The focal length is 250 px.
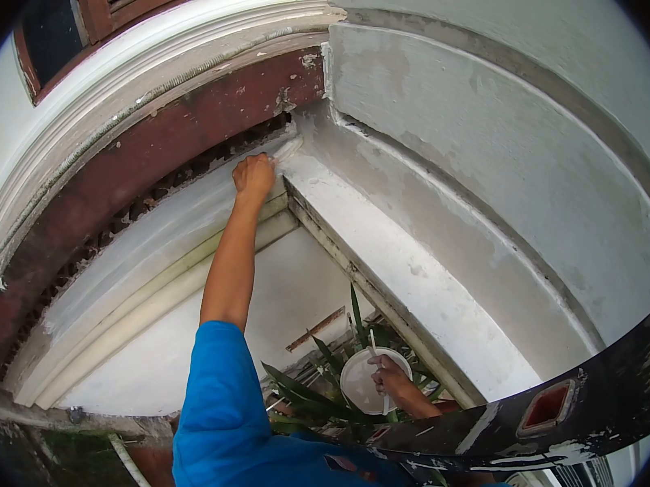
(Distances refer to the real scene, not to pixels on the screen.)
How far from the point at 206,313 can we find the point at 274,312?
3.608ft

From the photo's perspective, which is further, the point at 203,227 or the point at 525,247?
the point at 203,227

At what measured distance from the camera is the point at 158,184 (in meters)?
0.458

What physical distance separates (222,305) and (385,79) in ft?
1.275

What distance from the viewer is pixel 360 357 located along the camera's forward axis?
60.5cm

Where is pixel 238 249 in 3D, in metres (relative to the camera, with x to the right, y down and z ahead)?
(-0.137, 0.010, 0.377)

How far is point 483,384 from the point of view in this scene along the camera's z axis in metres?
0.306

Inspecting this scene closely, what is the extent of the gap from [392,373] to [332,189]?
400 mm

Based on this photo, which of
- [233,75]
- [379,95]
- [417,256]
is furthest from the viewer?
[417,256]

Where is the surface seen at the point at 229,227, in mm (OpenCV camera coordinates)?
(-161, -27, 401)

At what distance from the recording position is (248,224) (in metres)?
0.410

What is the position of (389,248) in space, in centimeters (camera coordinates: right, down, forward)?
(12.0, 0.9, 45.7)

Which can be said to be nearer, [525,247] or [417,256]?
[525,247]

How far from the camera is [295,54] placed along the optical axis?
285mm

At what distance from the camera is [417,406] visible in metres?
0.338

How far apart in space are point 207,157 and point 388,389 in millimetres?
606

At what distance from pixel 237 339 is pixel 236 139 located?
43.7 centimetres

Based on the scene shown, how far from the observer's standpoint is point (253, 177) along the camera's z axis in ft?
1.465

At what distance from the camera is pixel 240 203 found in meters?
0.427

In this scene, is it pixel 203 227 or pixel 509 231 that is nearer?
pixel 509 231

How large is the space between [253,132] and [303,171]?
0.515ft

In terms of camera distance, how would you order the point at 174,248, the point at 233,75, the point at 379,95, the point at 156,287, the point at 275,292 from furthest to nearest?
the point at 275,292
the point at 156,287
the point at 174,248
the point at 379,95
the point at 233,75

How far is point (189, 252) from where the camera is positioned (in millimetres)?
573
